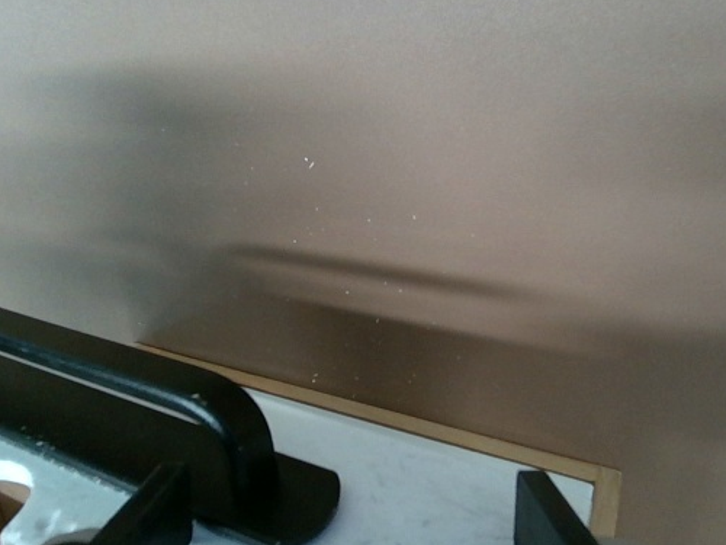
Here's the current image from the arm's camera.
closest to cam between the surface at (224, 308) and the point seen at (423, 505)?
=> the point seen at (423, 505)
Looking at this photo, would you say the surface at (436, 521) is nearer to the camera than the surface at (436, 127)?
=> yes
What's the distance to the surface at (151, 458) from the camera position? Round it. Spell it out.
=> twenty centimetres
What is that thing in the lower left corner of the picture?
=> It's a black, bar-shaped part with a rounded bend that looks like a handle.
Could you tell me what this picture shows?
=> A close view of a broad, dull metallic-looking surface with small pale specks, above a whitish surface edged with a wood-coloured strip, with a black handle-like part at the lower left and dark gripper tips at the bottom.
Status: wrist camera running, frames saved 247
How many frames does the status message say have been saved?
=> 247 frames
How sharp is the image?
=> Rather soft and slightly grainy.
